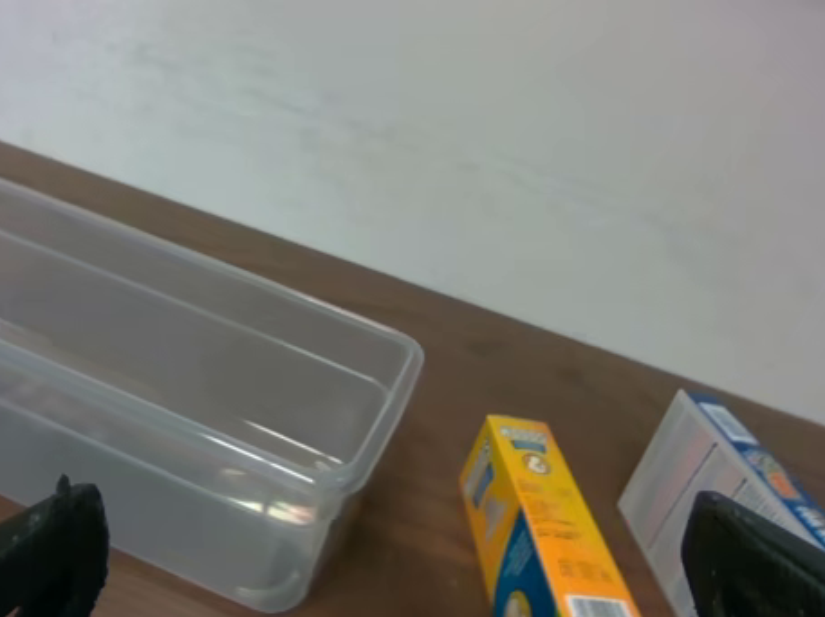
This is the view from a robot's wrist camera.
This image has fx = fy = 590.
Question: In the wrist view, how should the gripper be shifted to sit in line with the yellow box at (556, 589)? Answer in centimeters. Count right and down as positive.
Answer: [6.9, 13.7]

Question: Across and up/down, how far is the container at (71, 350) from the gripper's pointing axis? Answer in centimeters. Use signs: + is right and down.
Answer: [-21.4, 10.5]

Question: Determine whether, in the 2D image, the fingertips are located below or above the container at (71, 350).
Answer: below

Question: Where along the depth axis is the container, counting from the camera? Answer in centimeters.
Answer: 38.3

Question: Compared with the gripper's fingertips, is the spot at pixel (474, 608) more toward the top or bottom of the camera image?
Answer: bottom

